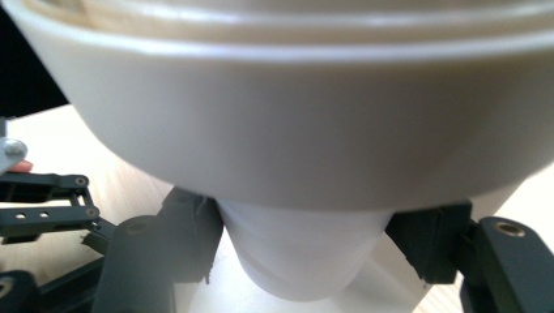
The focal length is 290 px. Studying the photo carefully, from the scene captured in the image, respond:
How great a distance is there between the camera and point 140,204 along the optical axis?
0.25 meters

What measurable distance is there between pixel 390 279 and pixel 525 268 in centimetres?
15.9

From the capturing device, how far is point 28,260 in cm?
20.9

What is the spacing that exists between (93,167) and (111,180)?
31 millimetres

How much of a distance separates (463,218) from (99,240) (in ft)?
0.65

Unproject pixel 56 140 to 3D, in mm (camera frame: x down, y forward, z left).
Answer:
(-18, 318, 248)

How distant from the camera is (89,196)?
7.50 inches

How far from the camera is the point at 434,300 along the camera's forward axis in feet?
0.63

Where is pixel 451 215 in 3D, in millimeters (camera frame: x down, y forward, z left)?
(15, 71, -44)

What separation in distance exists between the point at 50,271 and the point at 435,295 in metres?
0.27

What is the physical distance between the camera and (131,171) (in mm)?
283

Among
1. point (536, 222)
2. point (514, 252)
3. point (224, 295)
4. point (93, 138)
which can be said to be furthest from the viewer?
point (93, 138)

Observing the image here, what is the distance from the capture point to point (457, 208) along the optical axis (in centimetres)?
7.1

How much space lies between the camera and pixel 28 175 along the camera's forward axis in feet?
0.53

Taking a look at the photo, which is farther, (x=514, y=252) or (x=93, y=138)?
(x=93, y=138)

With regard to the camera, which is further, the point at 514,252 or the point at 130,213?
the point at 130,213

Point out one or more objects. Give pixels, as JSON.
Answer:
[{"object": "lowest paper cup", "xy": [303, 254]}]

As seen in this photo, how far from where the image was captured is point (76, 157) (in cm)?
29.8
